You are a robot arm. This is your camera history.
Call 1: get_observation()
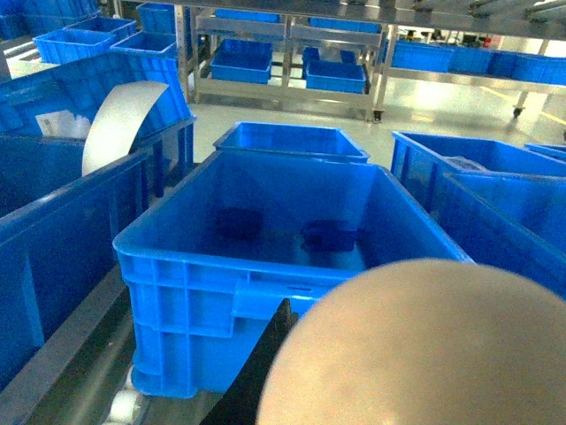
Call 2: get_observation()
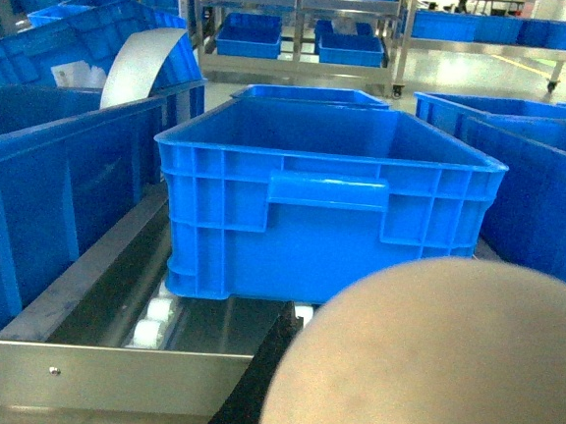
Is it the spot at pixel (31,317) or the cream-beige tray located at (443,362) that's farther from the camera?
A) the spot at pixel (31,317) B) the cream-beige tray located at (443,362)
A
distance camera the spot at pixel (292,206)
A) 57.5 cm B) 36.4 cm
B
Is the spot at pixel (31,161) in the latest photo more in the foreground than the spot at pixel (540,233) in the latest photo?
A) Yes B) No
A
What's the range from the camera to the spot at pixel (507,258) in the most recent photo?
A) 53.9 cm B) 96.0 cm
A
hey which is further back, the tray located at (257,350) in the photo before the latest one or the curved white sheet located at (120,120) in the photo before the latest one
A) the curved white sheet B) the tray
A
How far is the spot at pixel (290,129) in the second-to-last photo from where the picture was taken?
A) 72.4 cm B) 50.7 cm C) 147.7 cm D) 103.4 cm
D
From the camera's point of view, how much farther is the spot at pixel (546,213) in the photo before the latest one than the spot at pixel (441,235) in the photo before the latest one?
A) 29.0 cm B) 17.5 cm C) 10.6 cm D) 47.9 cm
A
